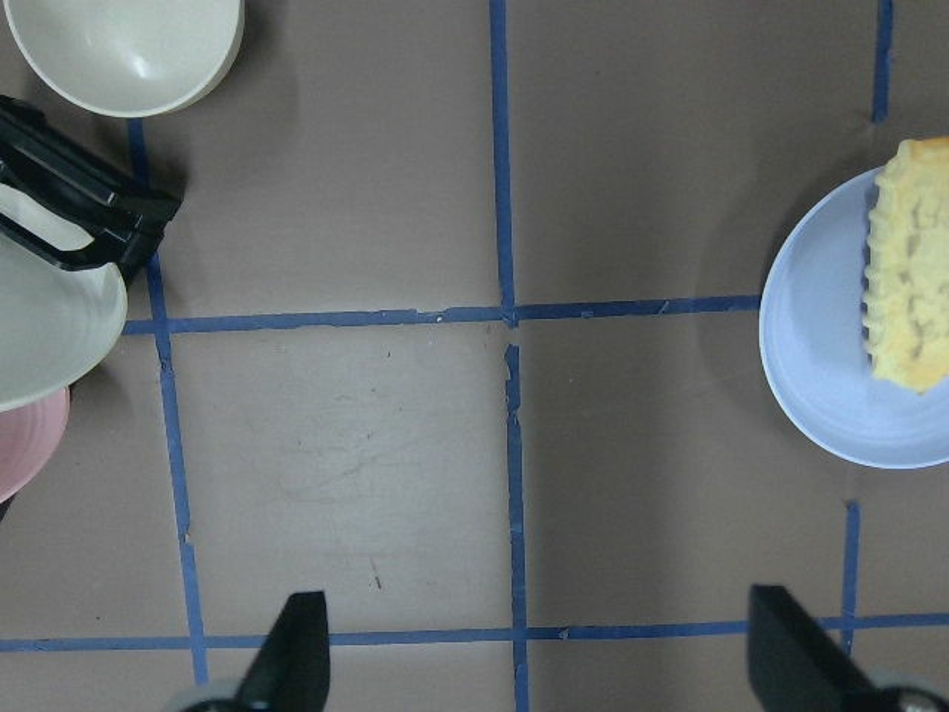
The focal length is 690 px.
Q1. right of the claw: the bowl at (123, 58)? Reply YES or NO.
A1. NO

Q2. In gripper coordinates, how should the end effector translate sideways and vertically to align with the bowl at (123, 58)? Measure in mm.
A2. left by 242 mm and up by 216 mm

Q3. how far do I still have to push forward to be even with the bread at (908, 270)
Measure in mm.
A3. approx. 283 mm

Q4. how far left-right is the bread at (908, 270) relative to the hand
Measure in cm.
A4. right by 25.5 cm

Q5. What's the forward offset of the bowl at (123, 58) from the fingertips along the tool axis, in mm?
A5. approx. 303 mm

